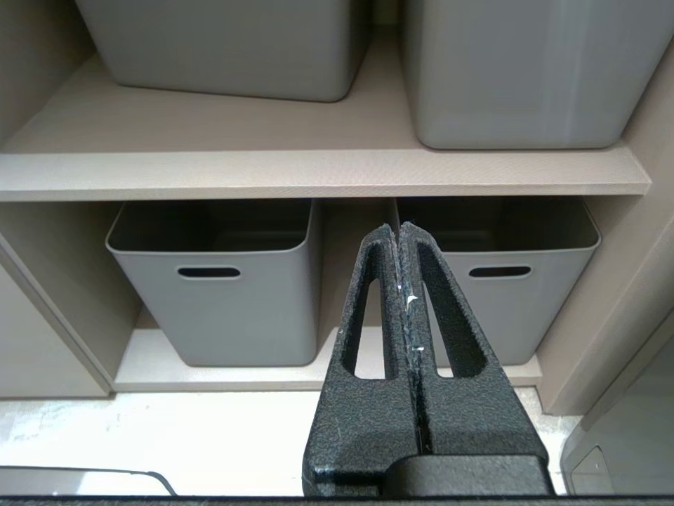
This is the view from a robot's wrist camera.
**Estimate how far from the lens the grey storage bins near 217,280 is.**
Around 603mm.

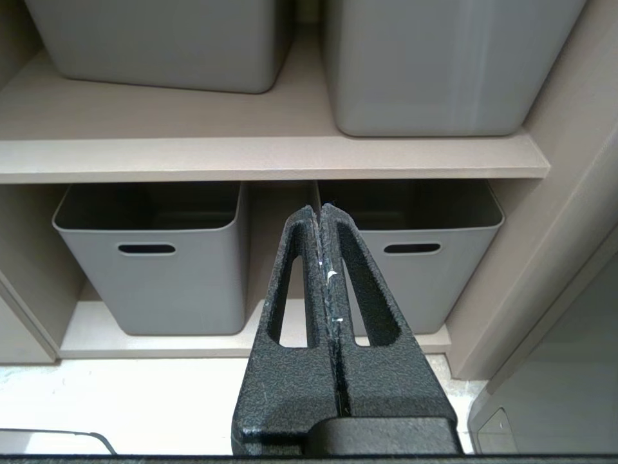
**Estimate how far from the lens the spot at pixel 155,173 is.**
Around 467mm.

